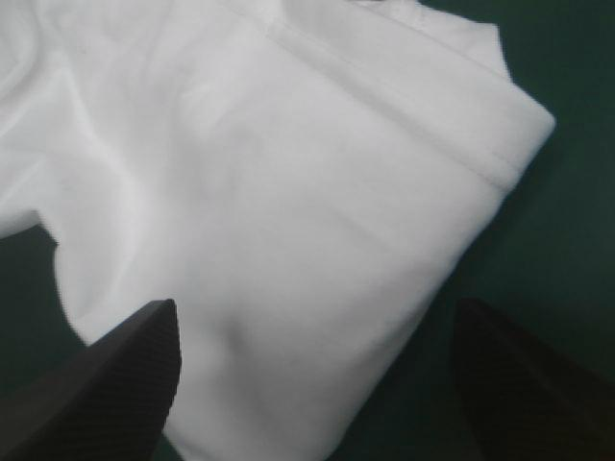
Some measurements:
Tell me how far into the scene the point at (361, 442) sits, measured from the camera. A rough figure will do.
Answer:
Maybe 15 cm.
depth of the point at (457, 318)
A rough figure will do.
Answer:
Somewhere near 12 cm.
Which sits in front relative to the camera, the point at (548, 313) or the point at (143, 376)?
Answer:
The point at (143, 376) is closer to the camera.
